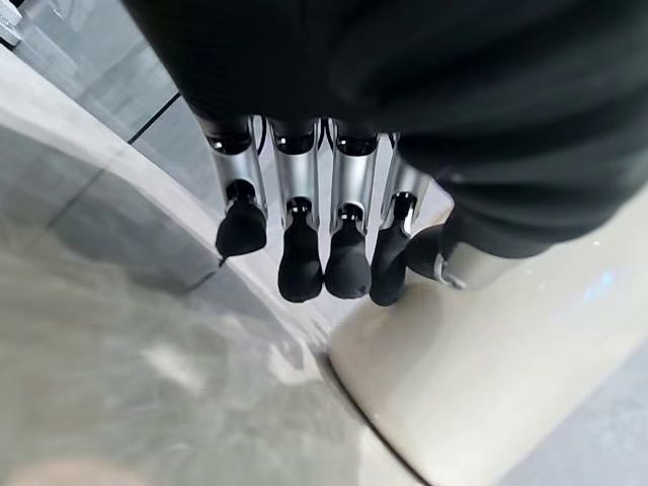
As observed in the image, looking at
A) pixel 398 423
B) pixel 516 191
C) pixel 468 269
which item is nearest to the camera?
pixel 516 191

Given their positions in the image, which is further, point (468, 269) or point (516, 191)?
point (468, 269)

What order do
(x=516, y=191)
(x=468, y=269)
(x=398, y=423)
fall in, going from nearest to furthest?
(x=516, y=191) < (x=468, y=269) < (x=398, y=423)

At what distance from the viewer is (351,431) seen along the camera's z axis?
0.373 ft

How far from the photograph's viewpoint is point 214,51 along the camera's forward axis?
0.06 m

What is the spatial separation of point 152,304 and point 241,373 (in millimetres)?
29

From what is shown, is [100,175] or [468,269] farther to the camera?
[100,175]

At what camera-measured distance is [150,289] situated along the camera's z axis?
0.08m

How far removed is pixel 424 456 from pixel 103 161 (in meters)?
0.20

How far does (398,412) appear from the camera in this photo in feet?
0.42

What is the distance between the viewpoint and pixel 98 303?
61 millimetres

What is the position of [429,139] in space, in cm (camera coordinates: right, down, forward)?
(2.0, -2.4, 6.3)

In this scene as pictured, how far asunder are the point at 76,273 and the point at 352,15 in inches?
2.77

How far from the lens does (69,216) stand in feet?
0.27

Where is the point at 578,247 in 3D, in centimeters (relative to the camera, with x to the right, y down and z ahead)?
(9.3, -0.5, 12.0)

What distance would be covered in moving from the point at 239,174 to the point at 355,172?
0.147 feet

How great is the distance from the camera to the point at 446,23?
0.146 ft

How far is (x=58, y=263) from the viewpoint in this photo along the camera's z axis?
0.06 meters

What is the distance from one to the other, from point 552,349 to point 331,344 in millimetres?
93

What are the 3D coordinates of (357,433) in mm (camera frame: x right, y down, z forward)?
(10, 63, 116)

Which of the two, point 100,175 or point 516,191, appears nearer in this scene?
point 516,191

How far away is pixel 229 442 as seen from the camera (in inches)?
2.35

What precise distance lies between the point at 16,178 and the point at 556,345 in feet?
0.57
